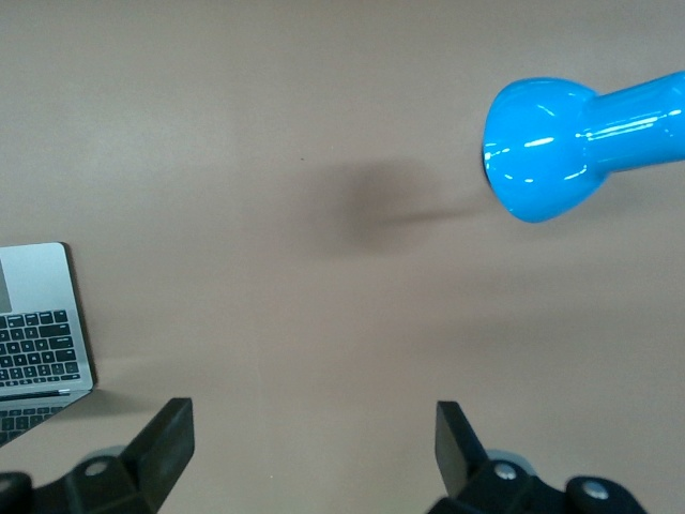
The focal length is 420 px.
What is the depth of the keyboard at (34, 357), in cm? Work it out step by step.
Actual size ≈ 10.0 cm
Endpoints: (25, 314), (40, 383)
Apparent size = sqrt((40 - 25)^2 + (383 - 314)^2) = 71 px
Distance = focal length * actual size / apparent size = 420 * 10.0 / 71 = 59.2 cm
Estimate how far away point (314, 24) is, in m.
0.523
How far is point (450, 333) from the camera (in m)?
0.594
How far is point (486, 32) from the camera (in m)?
0.532
